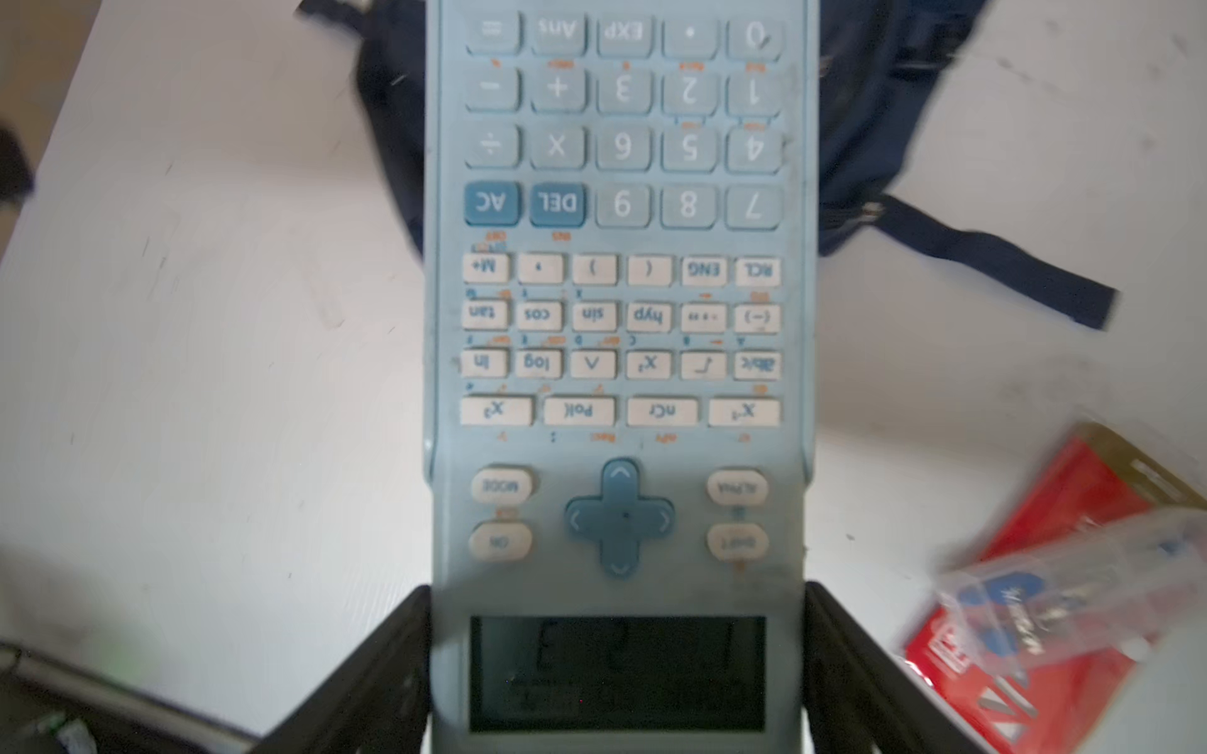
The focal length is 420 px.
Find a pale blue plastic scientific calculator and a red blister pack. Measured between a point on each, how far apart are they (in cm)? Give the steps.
Pale blue plastic scientific calculator: pixel (622, 224), depth ≈ 7.9 cm
Red blister pack: pixel (1033, 713), depth ≈ 21.8 cm
Gap in the image plane ≈ 29.0 cm
Depth gap = 21.8 − 7.9 = 13.9 cm
Distance = √(gap in the image plane² + depth gap²) = √(29.0² + 13.9²) = 32.2 cm
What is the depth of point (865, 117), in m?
0.260
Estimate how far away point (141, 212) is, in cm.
34.9
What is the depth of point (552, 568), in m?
0.077
